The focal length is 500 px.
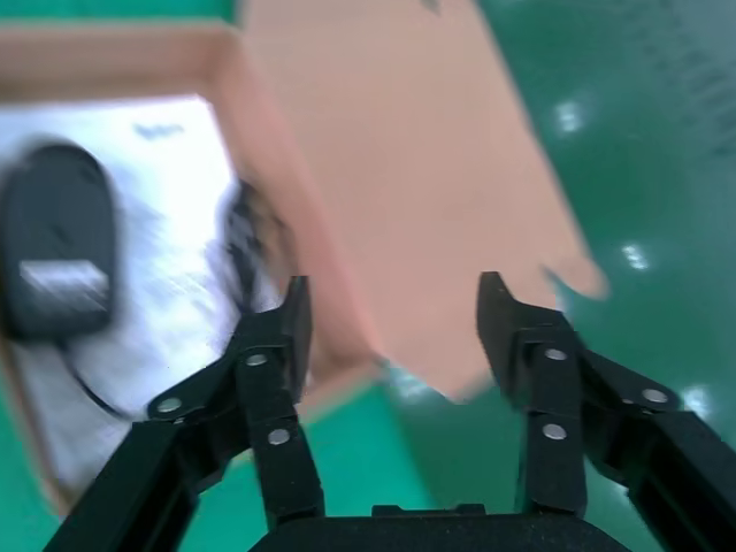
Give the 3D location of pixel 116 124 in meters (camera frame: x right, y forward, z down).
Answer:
(-0.165, 0.327, -0.099)

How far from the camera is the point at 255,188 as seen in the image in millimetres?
353

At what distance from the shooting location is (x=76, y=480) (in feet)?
0.84

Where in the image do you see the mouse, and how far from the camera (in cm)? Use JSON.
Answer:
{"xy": [60, 254], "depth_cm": 26.9}

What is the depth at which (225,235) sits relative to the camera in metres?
0.34

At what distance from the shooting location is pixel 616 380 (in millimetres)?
109

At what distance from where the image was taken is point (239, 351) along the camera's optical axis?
4.66 inches

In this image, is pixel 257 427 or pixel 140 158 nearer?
pixel 257 427

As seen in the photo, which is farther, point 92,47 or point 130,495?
point 92,47

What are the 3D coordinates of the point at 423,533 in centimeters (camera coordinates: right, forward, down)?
(0.8, 6.8, 3.5)

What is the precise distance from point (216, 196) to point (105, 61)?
104 mm

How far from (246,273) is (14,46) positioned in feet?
0.59

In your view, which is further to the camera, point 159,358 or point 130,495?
point 159,358

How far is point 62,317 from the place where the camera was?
0.859ft

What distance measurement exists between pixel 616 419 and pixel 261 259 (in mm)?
276

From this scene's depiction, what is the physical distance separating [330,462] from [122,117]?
26.9 centimetres

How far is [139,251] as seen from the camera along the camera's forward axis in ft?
1.01

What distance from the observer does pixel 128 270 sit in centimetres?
30.2
